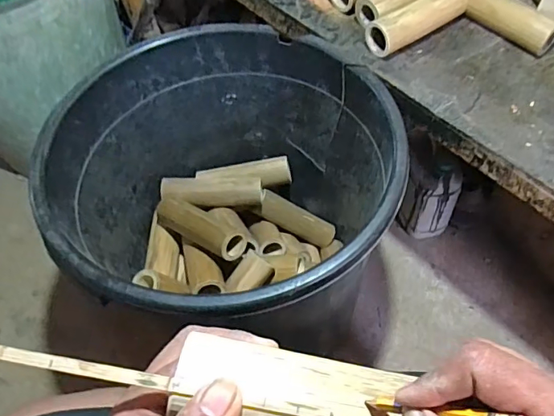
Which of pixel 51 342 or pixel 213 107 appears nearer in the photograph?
pixel 213 107

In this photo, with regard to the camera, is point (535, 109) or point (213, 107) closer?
point (535, 109)

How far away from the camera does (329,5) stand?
2.753 ft

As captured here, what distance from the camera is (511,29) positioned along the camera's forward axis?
2.471ft

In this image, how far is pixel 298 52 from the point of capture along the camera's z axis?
802mm

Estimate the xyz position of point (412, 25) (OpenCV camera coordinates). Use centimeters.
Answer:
(21.2, -27.6, 74.6)

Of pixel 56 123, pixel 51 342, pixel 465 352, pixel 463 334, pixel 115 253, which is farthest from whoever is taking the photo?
pixel 51 342

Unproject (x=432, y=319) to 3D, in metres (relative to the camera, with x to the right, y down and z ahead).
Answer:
(0.356, 0.254, 1.058)

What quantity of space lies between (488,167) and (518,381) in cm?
53.1

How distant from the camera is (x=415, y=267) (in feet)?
3.71

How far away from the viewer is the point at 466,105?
69.3 centimetres

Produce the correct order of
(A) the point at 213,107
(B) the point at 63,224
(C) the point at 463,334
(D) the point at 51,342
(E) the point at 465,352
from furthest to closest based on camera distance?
1. (D) the point at 51,342
2. (C) the point at 463,334
3. (A) the point at 213,107
4. (B) the point at 63,224
5. (E) the point at 465,352

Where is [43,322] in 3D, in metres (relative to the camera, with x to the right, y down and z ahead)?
(-0.509, 0.259, 1.169)

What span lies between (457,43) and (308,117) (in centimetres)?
28.1

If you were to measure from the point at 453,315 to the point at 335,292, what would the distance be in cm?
39.6

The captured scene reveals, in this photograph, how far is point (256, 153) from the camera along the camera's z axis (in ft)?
3.28

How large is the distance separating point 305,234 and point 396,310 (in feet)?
0.90

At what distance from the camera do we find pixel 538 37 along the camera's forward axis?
2.386 feet

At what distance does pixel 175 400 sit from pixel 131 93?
0.67 metres

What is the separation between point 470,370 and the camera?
196 millimetres

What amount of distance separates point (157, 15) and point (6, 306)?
842mm

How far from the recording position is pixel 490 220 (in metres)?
1.10
